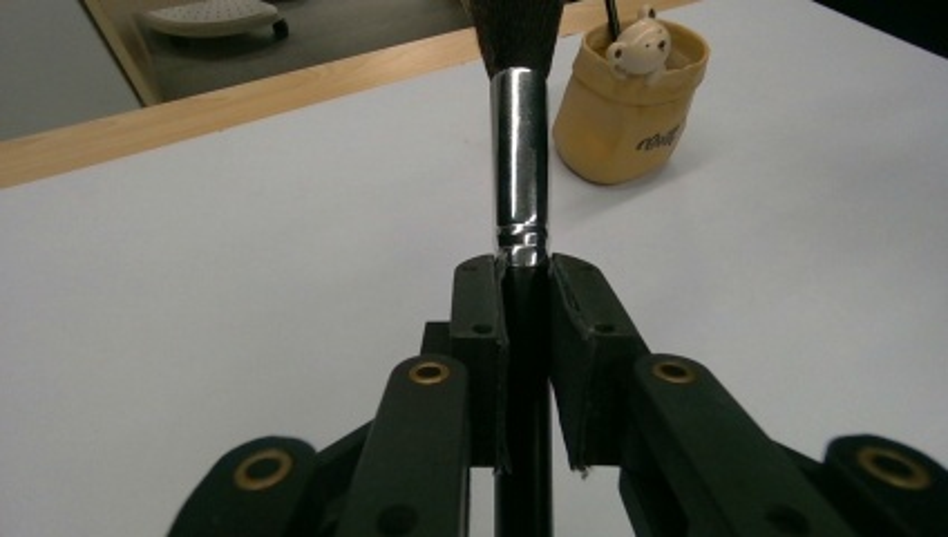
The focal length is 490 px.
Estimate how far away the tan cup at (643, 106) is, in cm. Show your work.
Real size ≈ 7.6 cm
Endpoints: (570, 79), (685, 122)
Size in pixels = √((685 - 570)² + (122 - 79)²) = 123 px
Distance from the camera = focal length × real size / size in pixels = 490 × 7.6 / 123 = 30.3 cm
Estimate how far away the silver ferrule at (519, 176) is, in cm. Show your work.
Real size ≈ 3.8 cm
Endpoints: (519, 68), (519, 265)
Size in pixels = 265 - 68 = 197 px
Distance from the camera = focal length × real size / size in pixels = 490 × 3.8 / 197 = 9.5 cm
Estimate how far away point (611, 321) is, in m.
0.07
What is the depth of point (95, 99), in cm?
115.9
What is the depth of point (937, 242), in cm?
29.2
